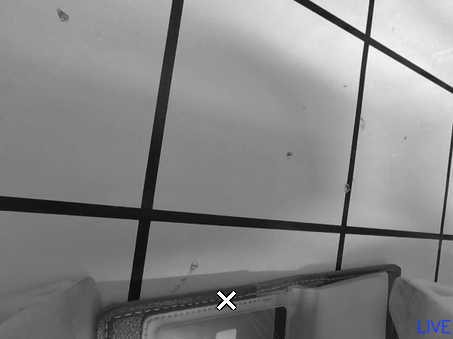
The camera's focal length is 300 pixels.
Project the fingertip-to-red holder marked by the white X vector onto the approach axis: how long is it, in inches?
0.5 inches.
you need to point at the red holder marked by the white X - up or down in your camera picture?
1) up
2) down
2) down
